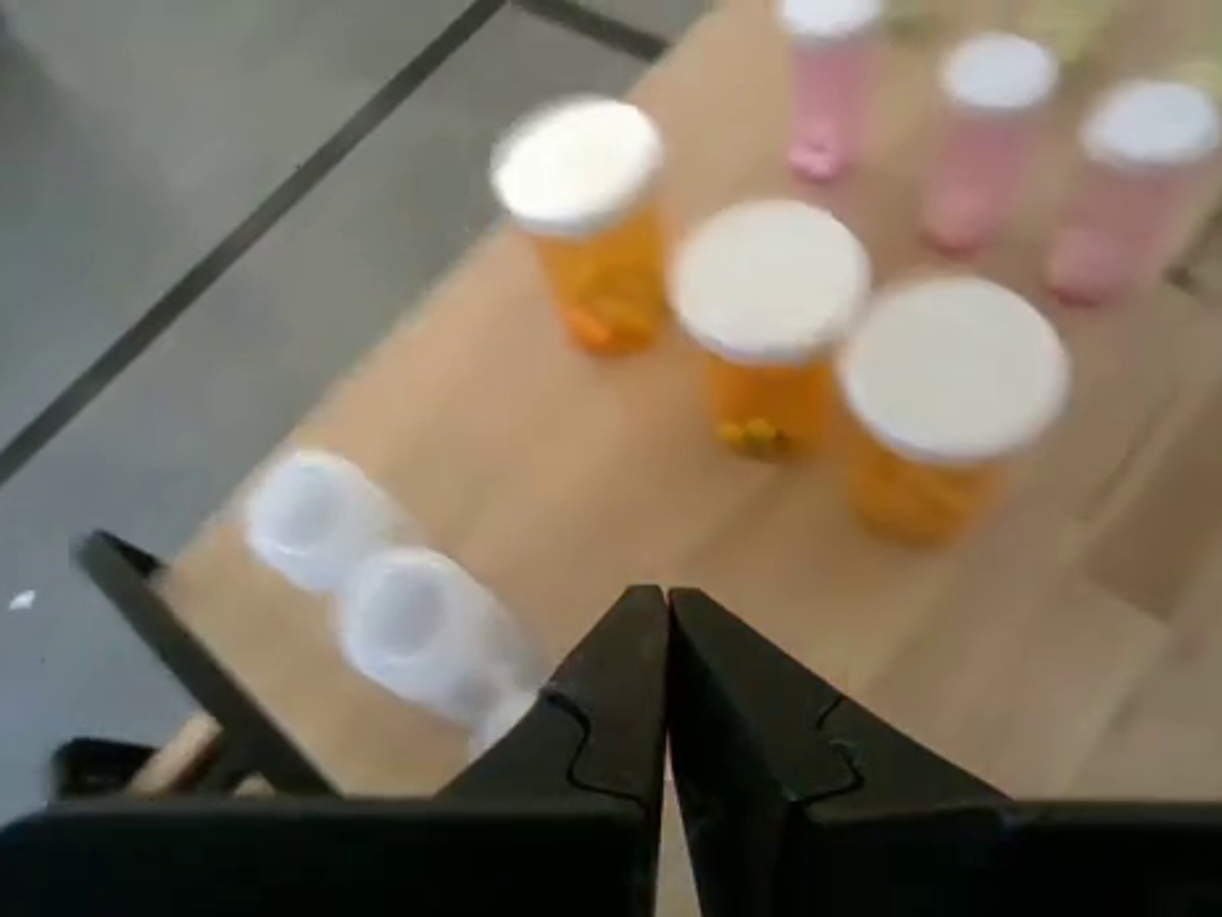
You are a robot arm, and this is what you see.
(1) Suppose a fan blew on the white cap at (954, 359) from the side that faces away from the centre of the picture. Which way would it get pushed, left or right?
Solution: Left
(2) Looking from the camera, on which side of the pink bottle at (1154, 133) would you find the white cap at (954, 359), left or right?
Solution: Left
